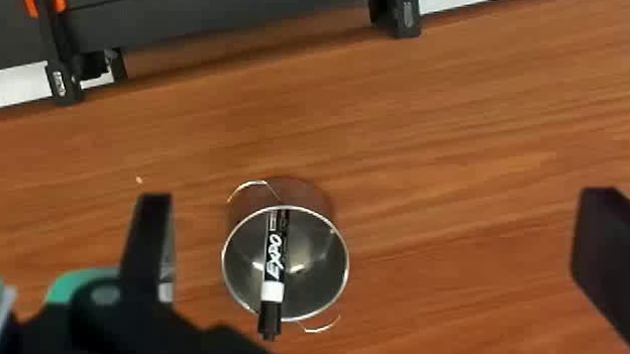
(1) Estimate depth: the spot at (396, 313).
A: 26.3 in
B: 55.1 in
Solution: A
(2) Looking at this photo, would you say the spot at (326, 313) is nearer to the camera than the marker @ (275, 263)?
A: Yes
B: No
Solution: B
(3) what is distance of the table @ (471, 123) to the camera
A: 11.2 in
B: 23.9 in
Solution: B
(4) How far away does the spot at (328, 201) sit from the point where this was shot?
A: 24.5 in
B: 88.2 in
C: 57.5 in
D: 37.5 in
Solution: A
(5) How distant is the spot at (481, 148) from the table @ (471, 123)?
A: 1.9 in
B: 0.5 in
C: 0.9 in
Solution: C
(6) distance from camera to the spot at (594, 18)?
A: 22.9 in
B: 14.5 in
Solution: A
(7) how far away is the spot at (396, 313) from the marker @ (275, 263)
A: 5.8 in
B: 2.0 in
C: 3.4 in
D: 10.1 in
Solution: A
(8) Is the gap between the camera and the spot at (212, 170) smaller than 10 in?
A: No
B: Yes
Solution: A
